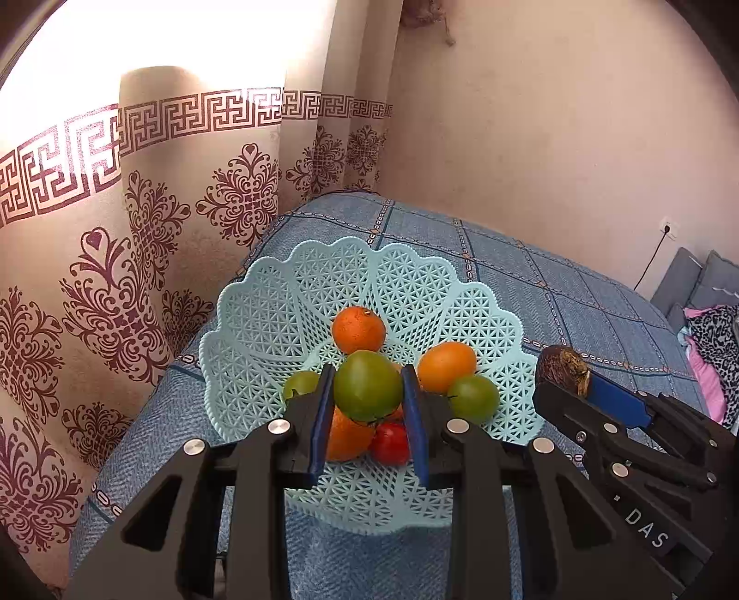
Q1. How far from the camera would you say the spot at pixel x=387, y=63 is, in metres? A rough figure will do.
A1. approx. 0.54 m

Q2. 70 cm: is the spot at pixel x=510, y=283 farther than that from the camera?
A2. no

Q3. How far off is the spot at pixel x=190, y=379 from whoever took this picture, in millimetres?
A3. approx. 169 mm

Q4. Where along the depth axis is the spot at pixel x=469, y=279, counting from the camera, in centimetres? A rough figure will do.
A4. approx. 32 cm

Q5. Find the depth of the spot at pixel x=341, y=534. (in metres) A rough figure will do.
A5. approx. 0.12 m

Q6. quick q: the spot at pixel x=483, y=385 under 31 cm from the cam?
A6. yes

